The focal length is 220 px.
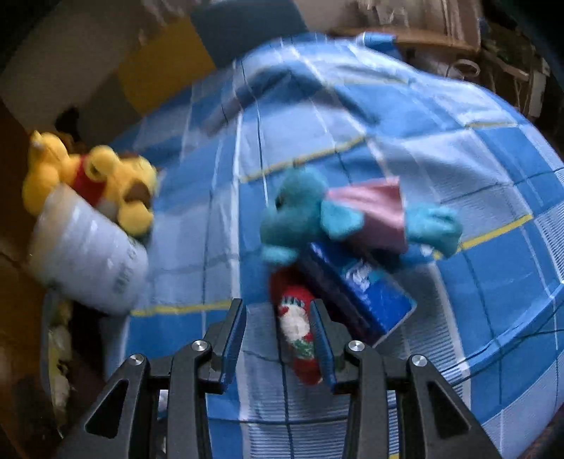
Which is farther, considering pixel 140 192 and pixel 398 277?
pixel 140 192

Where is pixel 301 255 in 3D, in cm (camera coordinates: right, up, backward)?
(1.6, -0.5, -14.0)

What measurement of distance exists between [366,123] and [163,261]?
32.4cm

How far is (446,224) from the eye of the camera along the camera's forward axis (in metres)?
0.106

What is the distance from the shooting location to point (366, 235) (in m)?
0.125

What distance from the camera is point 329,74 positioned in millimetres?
284

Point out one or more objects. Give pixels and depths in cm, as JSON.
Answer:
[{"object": "yellow plush bear", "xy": [99, 180], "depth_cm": 20.8}, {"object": "blue tissue pack", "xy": [356, 286], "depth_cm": 11.4}]

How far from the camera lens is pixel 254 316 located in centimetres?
17.9

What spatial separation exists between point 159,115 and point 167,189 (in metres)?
0.426

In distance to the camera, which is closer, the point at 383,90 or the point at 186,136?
the point at 383,90

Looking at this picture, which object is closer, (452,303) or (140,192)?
(452,303)

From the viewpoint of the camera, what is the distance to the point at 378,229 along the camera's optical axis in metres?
0.118

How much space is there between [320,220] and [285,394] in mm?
131

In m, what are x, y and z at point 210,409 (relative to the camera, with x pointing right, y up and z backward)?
(-0.058, -0.142, -0.144)

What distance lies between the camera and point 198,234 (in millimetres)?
250

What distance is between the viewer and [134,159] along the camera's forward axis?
0.272 metres

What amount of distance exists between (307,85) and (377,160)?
0.215 meters

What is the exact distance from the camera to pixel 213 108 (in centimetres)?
44.6
